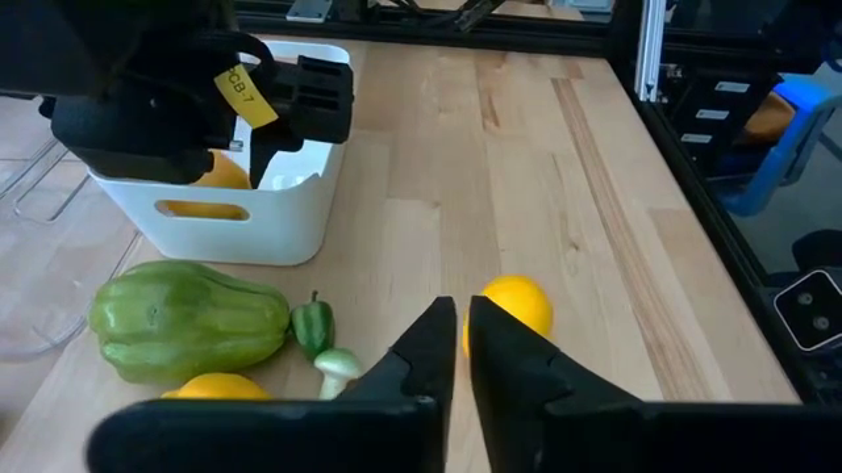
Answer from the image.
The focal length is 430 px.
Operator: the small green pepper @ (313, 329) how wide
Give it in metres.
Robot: 0.025 m
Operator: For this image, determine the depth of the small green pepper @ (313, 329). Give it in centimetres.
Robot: 25.7 cm
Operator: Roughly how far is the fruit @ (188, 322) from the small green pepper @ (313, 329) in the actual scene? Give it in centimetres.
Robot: 6.7 cm
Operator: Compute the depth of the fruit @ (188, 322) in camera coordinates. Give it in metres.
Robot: 0.225 m
